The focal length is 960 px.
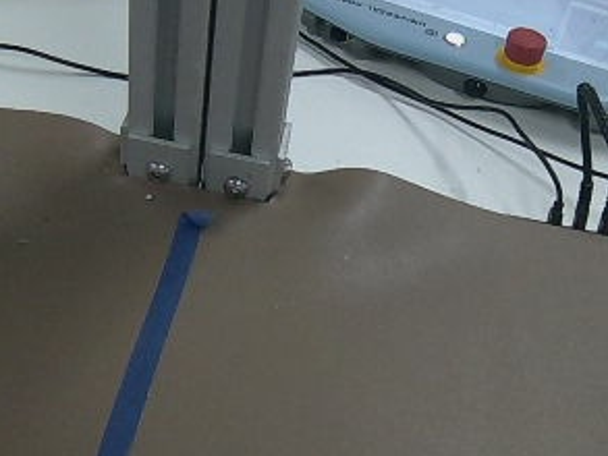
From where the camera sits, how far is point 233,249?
40.8 cm

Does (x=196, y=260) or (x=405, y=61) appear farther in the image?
(x=405, y=61)

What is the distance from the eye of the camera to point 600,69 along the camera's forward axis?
695 mm

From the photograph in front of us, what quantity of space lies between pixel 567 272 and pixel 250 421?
168 mm

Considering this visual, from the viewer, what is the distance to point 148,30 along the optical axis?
0.38 m

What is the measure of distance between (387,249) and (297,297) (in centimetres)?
5.1

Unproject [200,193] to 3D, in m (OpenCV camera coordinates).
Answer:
(-0.045, -0.015, 0.428)

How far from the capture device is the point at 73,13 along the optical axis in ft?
2.32

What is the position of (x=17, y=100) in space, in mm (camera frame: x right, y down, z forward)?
(-177, -79, 629)

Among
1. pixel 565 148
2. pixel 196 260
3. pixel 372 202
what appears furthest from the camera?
pixel 565 148

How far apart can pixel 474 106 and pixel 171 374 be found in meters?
0.37

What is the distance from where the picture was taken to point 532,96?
67.2 centimetres

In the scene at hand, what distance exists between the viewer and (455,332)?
1.281 ft

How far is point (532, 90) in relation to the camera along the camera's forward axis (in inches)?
26.28

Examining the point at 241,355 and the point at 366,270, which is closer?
the point at 241,355

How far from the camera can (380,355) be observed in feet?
1.24

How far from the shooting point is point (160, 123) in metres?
0.41

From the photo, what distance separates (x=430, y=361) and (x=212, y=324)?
87 millimetres

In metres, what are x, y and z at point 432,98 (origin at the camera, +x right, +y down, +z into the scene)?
(0.092, -0.093, 0.692)

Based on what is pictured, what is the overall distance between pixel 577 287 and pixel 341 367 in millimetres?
122

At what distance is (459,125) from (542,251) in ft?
0.83

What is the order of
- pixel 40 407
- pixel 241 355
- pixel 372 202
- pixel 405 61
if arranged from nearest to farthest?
pixel 40 407 → pixel 241 355 → pixel 372 202 → pixel 405 61

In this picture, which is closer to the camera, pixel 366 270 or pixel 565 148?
pixel 366 270
